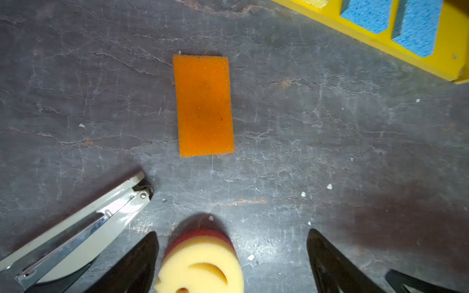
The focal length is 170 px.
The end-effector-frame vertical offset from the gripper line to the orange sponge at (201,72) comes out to 71 mm up.
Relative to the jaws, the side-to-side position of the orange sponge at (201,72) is 39 mm left.
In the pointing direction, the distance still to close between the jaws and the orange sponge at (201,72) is 158 mm.
